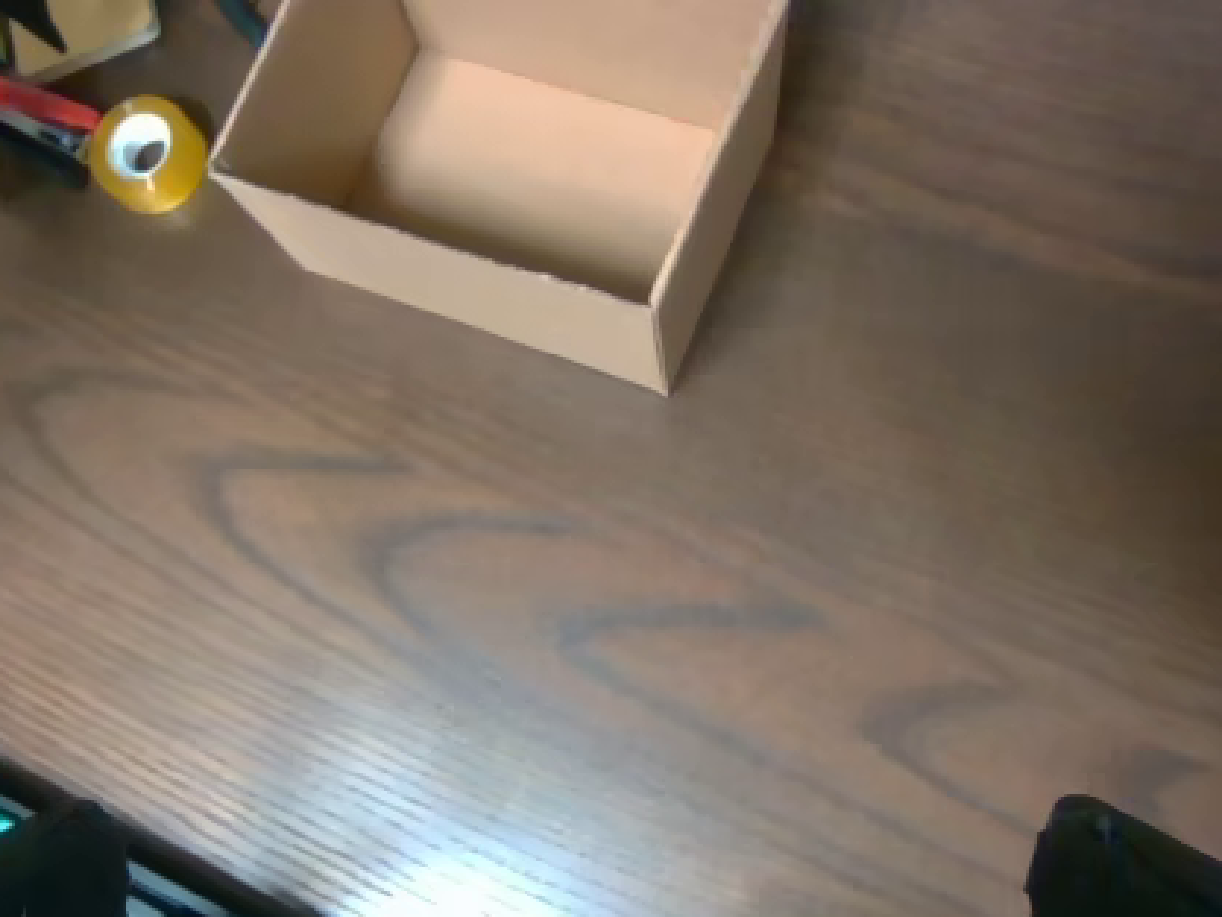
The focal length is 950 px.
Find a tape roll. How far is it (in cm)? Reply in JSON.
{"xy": [145, 142], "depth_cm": 48.2}
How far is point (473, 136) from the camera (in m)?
0.469
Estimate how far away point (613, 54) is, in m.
0.425
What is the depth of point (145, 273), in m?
0.484
